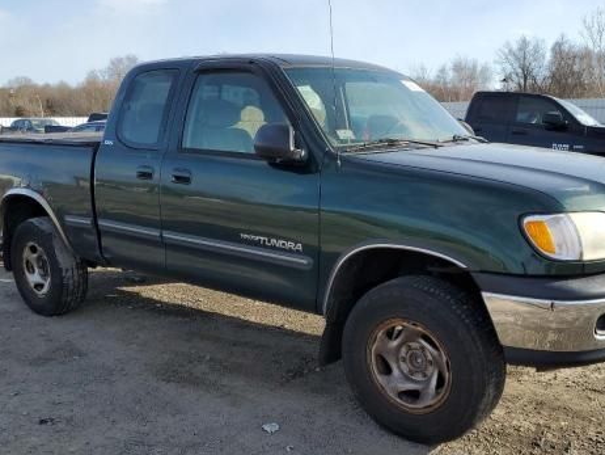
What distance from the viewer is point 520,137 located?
10.6 meters

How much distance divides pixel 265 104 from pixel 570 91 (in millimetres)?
50490

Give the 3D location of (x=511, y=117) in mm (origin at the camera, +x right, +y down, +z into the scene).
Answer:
(3405, -1793, 10768)

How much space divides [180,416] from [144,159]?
5.81 ft

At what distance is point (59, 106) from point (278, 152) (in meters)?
78.4

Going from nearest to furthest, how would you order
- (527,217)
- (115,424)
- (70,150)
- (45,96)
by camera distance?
1. (527,217)
2. (115,424)
3. (70,150)
4. (45,96)

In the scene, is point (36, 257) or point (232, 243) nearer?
point (232, 243)

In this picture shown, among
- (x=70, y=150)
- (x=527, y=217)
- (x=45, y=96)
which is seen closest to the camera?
(x=527, y=217)

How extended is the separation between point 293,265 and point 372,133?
0.95 m

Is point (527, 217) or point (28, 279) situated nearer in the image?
point (527, 217)

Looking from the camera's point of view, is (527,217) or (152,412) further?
(152,412)

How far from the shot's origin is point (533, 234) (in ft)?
9.56

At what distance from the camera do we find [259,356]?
470cm

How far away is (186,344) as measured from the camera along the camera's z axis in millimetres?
5009

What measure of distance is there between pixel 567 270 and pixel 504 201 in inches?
16.3

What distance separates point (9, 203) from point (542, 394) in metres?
4.66

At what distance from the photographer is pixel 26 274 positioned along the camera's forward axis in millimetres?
5844

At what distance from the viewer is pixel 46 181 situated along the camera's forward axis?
539 cm

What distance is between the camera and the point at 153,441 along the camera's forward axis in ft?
11.6

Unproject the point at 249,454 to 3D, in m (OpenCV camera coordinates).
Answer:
(-0.27, 1.15, 3.35)

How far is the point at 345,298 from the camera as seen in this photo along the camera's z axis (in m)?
3.66

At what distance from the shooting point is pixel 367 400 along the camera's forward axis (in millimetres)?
3514

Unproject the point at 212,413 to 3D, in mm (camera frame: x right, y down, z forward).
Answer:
(-518, 1075, 3826)
